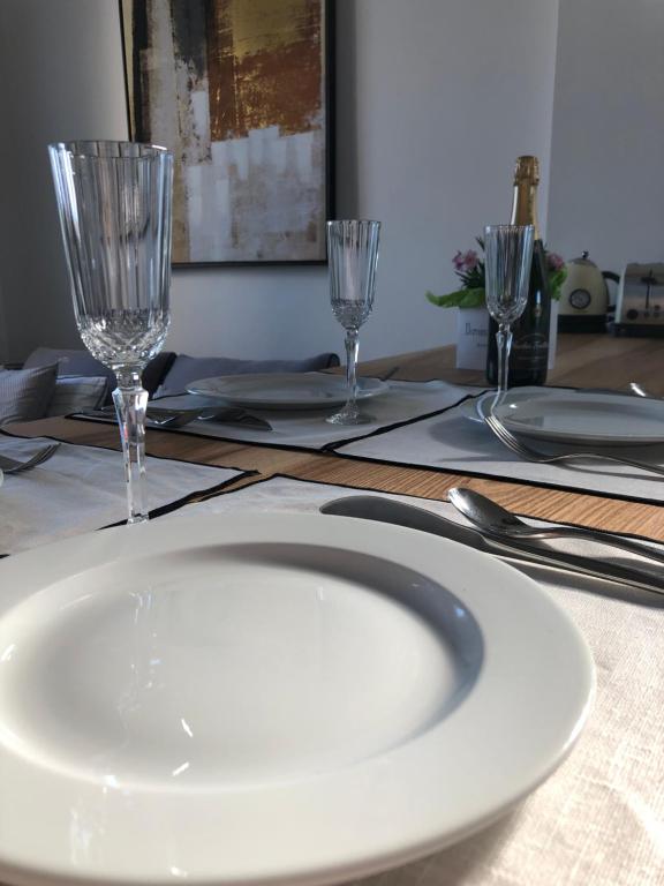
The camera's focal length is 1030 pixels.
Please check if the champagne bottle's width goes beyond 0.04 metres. Yes.
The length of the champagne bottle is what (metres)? About 0.31 metres.
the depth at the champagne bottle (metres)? About 1.42 metres.
